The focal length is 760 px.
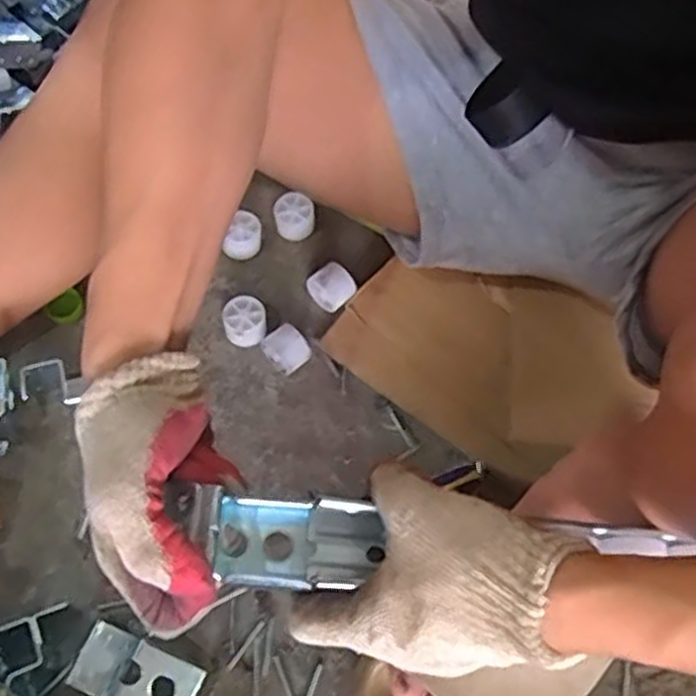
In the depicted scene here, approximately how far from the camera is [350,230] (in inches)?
26.96

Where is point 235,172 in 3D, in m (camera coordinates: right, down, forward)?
(-0.061, -0.095, 0.407)

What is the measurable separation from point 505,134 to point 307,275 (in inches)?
9.98

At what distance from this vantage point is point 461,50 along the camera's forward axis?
0.534 m

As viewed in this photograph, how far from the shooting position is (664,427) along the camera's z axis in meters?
0.359

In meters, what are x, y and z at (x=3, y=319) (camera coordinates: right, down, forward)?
(-0.271, -0.022, 0.580)

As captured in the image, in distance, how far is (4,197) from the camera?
544 millimetres

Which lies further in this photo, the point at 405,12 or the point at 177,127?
the point at 405,12

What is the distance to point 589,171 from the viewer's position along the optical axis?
47.2 centimetres

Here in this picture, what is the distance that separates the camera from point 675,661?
29.0 cm

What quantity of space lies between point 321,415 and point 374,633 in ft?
0.860

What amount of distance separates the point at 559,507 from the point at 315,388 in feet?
0.725

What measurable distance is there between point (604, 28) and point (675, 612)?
0.222m

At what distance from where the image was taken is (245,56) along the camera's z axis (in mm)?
395

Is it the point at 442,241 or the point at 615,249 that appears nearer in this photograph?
the point at 615,249

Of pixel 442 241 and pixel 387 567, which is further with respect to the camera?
pixel 442 241

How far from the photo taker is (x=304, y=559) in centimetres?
40.0

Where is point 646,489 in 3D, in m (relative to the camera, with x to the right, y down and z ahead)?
(0.144, 0.068, 0.381)

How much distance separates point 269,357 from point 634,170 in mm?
294

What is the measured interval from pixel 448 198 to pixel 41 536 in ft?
1.258

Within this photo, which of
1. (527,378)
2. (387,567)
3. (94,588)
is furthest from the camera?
(527,378)

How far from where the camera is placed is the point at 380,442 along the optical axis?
591 mm

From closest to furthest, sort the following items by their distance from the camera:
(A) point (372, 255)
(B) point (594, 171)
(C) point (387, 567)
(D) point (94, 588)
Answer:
1. (C) point (387, 567)
2. (B) point (594, 171)
3. (D) point (94, 588)
4. (A) point (372, 255)
